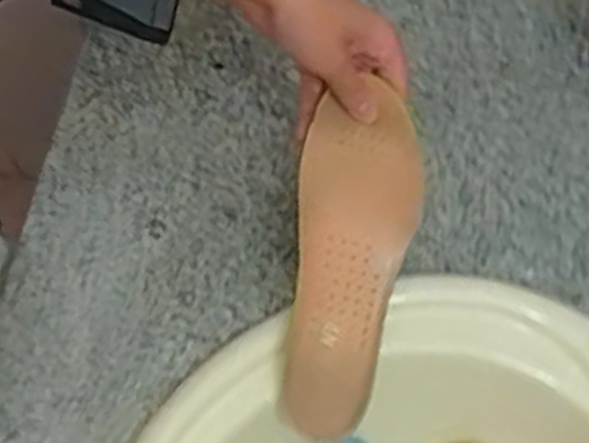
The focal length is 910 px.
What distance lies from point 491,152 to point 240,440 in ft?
0.922

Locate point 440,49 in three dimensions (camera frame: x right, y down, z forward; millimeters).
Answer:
(116, -137, 728)

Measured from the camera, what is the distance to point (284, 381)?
0.594 metres

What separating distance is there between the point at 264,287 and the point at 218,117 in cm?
14.5

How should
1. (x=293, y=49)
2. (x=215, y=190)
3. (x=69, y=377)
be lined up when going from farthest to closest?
(x=215, y=190) → (x=69, y=377) → (x=293, y=49)

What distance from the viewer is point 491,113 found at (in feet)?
2.294

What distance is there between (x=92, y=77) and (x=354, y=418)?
332mm

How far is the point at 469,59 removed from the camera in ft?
2.369

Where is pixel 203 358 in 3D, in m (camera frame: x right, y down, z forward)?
(-0.061, 0.092, 0.611)

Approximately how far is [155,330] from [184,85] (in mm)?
202

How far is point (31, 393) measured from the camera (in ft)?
1.959

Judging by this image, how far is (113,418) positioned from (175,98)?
0.250 metres

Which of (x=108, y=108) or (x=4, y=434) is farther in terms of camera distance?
(x=108, y=108)

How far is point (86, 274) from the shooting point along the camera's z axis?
0.636m

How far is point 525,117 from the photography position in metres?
0.697

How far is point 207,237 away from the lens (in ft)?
2.132

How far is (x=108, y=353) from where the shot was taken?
2.005 feet

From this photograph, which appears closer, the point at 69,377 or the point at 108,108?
the point at 69,377

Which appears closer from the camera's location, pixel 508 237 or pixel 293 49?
pixel 293 49

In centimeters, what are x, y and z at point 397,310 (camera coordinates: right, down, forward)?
(6.9, 6.0, 62.1)

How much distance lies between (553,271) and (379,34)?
0.214 metres

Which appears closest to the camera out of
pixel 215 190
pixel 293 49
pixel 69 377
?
pixel 293 49

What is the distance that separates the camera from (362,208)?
59.2 centimetres
